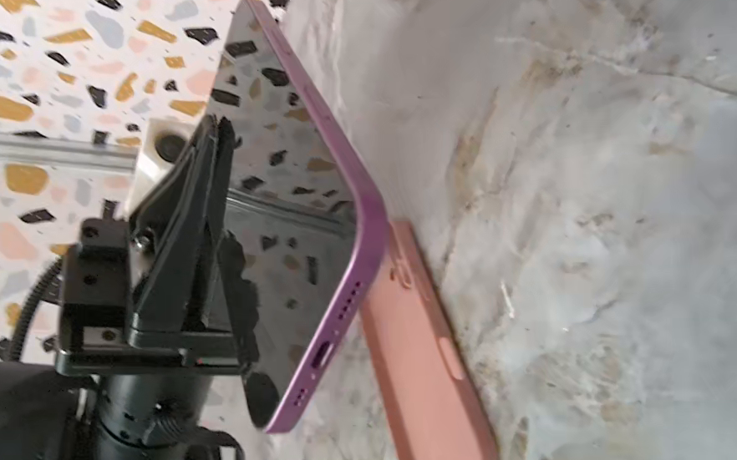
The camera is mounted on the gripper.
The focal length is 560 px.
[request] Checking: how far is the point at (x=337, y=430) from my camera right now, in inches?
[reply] Close to 16.8 in.
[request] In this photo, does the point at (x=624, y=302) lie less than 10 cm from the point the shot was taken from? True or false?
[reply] False
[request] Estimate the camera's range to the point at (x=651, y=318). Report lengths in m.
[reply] Roughly 0.200 m.
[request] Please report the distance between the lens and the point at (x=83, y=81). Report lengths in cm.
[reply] About 73.9 cm from the camera.
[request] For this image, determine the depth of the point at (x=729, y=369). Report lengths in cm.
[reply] 17.8 cm from the camera.
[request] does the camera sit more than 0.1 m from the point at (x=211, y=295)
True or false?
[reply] True
